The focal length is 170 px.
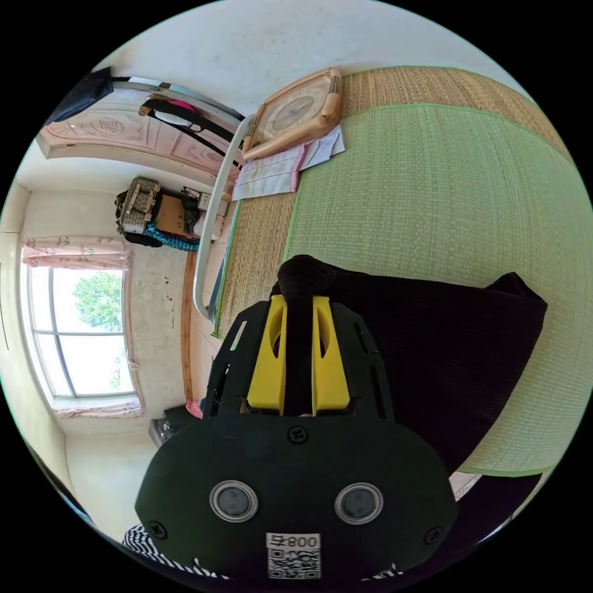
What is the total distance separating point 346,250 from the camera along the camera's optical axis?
1.213 feet

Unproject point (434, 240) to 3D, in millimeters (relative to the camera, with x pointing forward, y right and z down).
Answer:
(252, 258, -117)

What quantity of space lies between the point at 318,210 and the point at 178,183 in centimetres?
211.3

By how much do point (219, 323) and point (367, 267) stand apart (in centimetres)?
61.9

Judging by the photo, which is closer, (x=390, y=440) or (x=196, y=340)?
(x=390, y=440)

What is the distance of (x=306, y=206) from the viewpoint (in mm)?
439

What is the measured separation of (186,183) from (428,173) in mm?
2273

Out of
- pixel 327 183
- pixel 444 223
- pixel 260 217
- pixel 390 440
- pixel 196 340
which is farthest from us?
pixel 196 340

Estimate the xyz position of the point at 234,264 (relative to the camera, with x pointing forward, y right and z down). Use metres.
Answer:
(0.652, -0.251, -0.154)

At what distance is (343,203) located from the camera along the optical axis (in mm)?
368

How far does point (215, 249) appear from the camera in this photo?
2110 mm

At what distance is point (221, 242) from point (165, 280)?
1438mm

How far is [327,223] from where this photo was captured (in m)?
0.399

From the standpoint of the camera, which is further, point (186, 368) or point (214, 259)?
point (186, 368)

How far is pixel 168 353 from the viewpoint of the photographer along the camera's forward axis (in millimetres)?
2723

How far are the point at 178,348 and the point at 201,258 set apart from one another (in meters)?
3.151

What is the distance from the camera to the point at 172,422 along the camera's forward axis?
246.2 cm

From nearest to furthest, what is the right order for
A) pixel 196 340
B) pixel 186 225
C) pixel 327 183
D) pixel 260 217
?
pixel 327 183 → pixel 260 217 → pixel 186 225 → pixel 196 340

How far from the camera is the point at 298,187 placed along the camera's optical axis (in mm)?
457

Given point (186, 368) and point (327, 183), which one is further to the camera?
point (186, 368)

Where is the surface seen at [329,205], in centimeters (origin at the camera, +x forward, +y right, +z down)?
(39.3, 8.1, -24.6)

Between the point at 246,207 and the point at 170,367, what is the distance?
3.605 m

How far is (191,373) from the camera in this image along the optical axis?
3035mm
